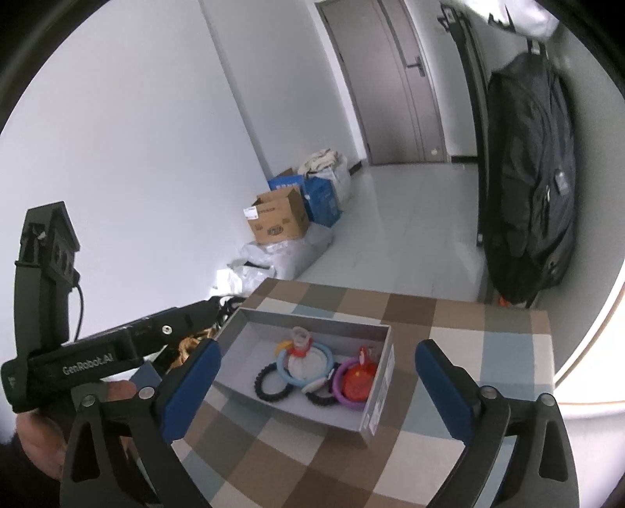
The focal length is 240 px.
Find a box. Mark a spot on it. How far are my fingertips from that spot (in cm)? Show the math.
Where the fingertips would meet: at (320, 338), depth ≈ 12.9 cm
Box: at (276, 217), depth ≈ 112.7 cm
Forward = object depth - fingertip depth = 112.7 - 12.9 = 99.8 cm
Right of the fingertips ≈ -20.3 cm
Down from the fingertips ≈ -29.5 cm
Distance = √(forward² + right² + down²) = √(99.8² + (-20.3)² + (-29.5)²) = 106.0 cm
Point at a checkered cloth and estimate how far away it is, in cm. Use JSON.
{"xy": [246, 454], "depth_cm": 18.3}
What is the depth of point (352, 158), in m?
2.216
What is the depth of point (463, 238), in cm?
100.7
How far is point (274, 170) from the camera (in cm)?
139.8
